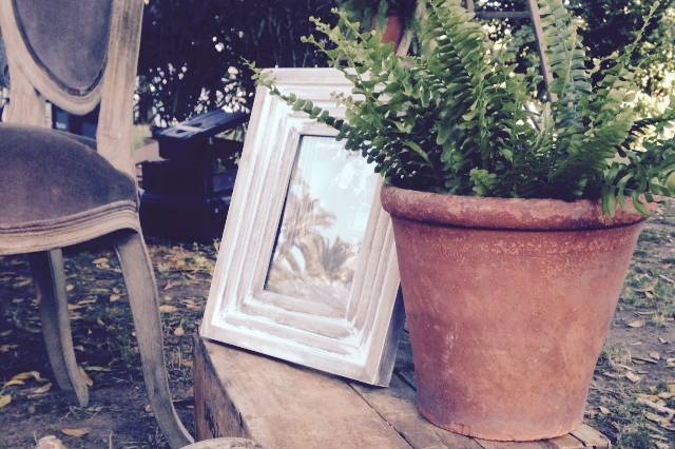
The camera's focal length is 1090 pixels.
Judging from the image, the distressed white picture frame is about 33 cm long.
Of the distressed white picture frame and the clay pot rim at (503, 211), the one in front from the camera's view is the clay pot rim.
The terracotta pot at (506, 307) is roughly 21 cm across.
